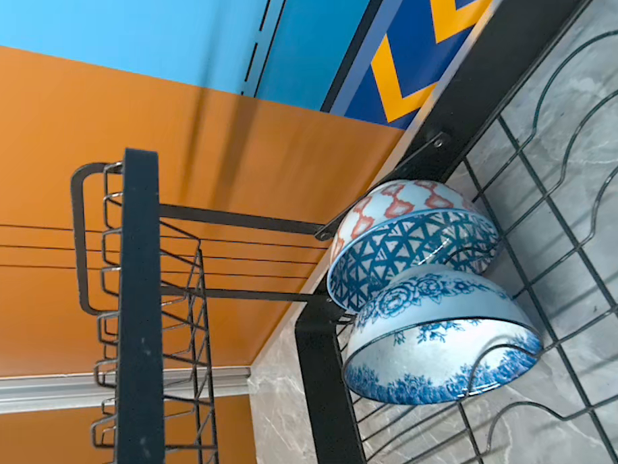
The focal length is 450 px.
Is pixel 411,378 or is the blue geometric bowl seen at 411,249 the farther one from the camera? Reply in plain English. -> Ranking pixel 411,378 and the blue geometric bowl seen at 411,249 by depth, the farther comes out as pixel 411,378.
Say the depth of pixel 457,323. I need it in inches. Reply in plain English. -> Pixel 457,323 lies at roughly 12.3 inches from the camera.
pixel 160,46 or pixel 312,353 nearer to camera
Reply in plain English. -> Comparing pixel 160,46 and pixel 312,353, the smaller distance from the camera belongs to pixel 160,46.
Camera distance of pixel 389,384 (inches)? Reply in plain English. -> The distance from the camera to pixel 389,384 comes out to 12.2 inches.
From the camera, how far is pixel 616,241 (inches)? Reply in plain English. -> The range from the camera to pixel 616,241 is 9.7 inches.
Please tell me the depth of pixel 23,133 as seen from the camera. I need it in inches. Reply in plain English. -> In this image, the depth of pixel 23,133 is roughly 15.6 inches.
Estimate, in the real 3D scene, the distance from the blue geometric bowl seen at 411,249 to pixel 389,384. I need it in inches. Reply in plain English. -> The blue geometric bowl seen at 411,249 and pixel 389,384 sit about 3.9 inches from each other.
